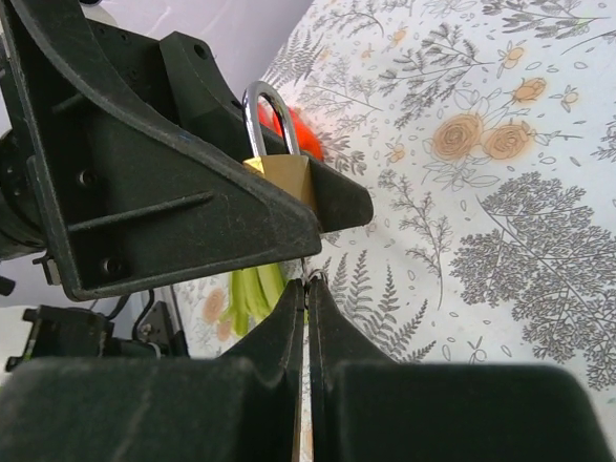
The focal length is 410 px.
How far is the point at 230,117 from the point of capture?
171 millimetres

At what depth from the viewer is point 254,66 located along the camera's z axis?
639 mm

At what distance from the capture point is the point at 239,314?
0.369 meters

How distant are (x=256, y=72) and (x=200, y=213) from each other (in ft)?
1.888

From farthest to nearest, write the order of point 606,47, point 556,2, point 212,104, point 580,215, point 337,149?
point 337,149
point 556,2
point 606,47
point 580,215
point 212,104

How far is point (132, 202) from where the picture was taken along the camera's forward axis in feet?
0.441

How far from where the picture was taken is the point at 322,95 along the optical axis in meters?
0.464

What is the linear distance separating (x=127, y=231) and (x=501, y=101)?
0.874 feet

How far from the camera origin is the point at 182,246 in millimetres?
129

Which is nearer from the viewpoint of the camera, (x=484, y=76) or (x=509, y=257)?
(x=509, y=257)

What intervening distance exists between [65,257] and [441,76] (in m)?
0.315

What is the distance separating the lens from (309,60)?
0.519 meters

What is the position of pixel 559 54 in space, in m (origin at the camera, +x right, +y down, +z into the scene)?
(0.168, -0.118, 0.271)

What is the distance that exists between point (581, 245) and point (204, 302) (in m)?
0.375

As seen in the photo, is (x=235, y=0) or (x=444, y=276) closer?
(x=444, y=276)

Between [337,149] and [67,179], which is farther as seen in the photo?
[337,149]

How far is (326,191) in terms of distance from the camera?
0.507ft

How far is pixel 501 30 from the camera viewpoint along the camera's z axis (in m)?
0.315

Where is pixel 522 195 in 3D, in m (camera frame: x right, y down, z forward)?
(0.132, -0.022, 0.252)

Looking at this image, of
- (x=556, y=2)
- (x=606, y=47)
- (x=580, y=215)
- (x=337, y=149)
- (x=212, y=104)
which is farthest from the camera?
(x=337, y=149)

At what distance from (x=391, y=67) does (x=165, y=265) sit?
1.095ft

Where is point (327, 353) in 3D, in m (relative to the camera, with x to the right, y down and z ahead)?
(0.004, 0.025, 0.083)

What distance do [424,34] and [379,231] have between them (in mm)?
197
